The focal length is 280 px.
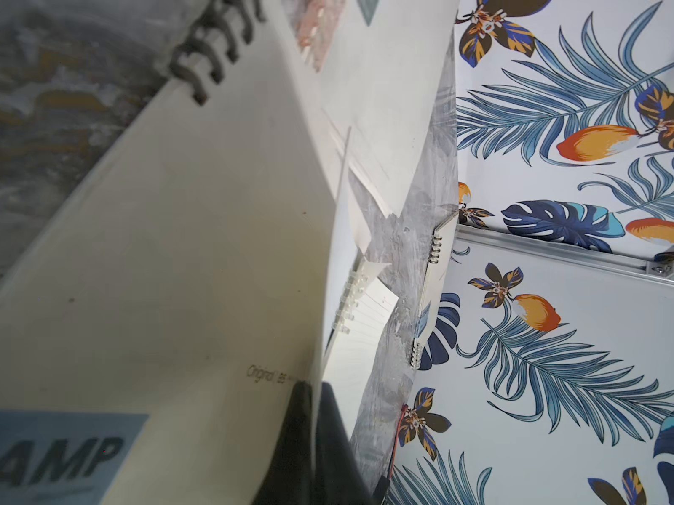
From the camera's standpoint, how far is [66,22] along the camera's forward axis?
2.45 inches

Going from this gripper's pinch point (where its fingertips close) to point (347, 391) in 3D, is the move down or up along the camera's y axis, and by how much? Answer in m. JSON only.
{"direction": "down", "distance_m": 0.079}

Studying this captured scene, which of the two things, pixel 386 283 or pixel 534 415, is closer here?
pixel 386 283

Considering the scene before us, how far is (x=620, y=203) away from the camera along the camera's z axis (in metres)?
0.540

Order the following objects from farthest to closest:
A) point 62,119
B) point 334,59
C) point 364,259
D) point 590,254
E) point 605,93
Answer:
1. point 590,254
2. point 605,93
3. point 364,259
4. point 334,59
5. point 62,119

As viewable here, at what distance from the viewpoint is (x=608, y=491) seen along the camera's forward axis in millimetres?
552

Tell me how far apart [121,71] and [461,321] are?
0.791m

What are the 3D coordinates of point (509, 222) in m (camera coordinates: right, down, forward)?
(0.422, -0.071, 0.731)

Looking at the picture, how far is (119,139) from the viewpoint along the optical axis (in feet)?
0.252

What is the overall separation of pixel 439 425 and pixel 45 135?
30.86 inches

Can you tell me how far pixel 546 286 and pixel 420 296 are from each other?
0.389 m

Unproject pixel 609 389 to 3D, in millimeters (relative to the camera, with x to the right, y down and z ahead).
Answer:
(520, 247, 601)

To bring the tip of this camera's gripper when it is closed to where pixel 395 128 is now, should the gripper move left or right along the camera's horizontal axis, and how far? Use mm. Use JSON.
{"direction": "right", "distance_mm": 56}

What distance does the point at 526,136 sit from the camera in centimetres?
49.7

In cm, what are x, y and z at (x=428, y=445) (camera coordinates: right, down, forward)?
(19.9, 40.0, 66.7)

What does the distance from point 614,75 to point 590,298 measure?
46.6cm

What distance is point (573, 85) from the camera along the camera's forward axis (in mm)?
398

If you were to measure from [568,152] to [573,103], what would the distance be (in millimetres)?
96

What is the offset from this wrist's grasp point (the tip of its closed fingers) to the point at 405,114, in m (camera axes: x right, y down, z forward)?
(0.067, -0.161, 0.154)

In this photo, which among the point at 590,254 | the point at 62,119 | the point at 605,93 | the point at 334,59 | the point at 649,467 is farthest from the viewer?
the point at 590,254

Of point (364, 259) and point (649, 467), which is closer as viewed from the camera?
point (364, 259)

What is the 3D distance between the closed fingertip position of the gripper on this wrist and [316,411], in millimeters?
19

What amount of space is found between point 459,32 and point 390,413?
565mm

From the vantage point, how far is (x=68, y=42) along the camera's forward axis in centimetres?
6.4

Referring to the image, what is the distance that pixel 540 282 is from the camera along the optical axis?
0.712 metres

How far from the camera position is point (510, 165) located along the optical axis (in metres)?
0.566

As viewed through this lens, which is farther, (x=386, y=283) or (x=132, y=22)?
(x=386, y=283)
